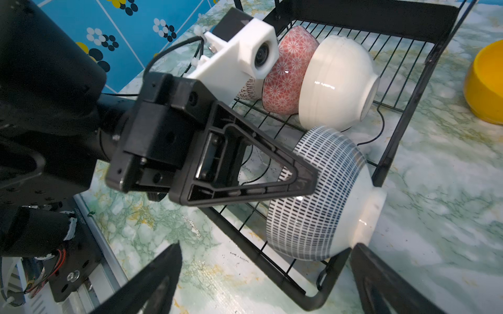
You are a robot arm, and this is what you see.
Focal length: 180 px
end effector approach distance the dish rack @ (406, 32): 29.3 centimetres
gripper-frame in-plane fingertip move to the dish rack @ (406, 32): 24.3 centimetres right; 12.8 centimetres up
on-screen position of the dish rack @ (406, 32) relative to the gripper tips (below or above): above
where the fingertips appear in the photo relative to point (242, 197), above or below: below
